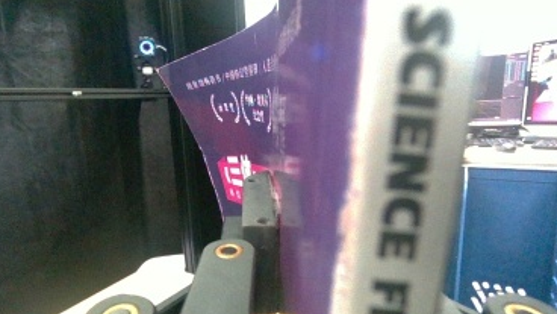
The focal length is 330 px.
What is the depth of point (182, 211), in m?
1.69
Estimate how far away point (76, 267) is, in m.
1.32
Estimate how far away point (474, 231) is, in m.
0.37
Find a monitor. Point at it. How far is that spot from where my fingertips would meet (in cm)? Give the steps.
Where the fingertips would meet: pixel (282, 197), depth ≈ 11.2 cm
Monitor: pixel (550, 81), depth ≈ 144.4 cm
Forward = object depth - fingertip depth = 144.4 - 11.2 = 133.2 cm
Right of the fingertips ≈ 128.8 cm
Down from the fingertips ≈ -43.6 cm
Straight-line distance = sqrt(forward^2 + right^2 + down^2) = sqrt(133.2^2 + 128.8^2 + (-43.6)^2) = 190.3 cm
